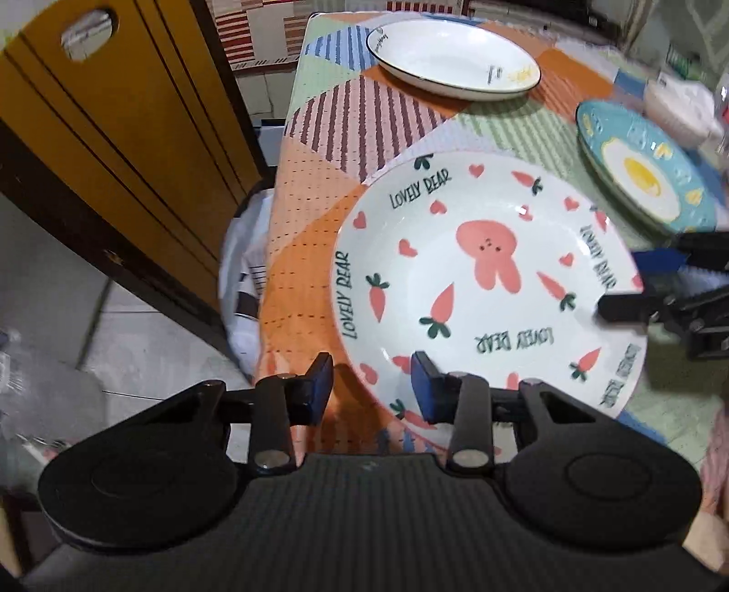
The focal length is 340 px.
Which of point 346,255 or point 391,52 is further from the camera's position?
point 391,52

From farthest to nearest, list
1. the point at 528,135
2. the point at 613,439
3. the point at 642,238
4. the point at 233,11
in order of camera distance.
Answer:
the point at 233,11 > the point at 528,135 > the point at 642,238 > the point at 613,439

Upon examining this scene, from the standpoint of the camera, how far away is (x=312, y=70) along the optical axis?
33.5 cm

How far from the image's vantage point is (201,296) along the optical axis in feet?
1.423

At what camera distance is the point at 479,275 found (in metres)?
0.204

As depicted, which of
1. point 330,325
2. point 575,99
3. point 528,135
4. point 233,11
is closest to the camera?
point 330,325

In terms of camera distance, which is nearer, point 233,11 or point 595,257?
point 595,257

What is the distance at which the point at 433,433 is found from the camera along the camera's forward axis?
13.8 cm

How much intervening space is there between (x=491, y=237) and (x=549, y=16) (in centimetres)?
141.8

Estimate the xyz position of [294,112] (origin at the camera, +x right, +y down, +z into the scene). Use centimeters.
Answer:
(-7.1, -16.3, 29.6)

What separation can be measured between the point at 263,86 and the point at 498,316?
1426 millimetres

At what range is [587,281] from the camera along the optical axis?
200 millimetres

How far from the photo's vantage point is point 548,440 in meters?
0.061

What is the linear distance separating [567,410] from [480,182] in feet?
0.604

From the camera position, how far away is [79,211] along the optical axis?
220 mm

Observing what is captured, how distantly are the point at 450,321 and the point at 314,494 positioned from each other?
0.492 feet

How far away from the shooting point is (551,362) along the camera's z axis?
0.579ft

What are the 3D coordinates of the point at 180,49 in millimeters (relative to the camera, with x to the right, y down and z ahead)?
(-261, -322, 337)

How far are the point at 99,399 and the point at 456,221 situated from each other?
1202 millimetres

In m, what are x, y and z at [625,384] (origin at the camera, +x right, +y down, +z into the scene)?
(0.146, 0.058, 0.146)

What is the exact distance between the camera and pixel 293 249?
0.222 meters

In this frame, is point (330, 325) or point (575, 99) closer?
point (330, 325)

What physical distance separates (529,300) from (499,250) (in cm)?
3.9
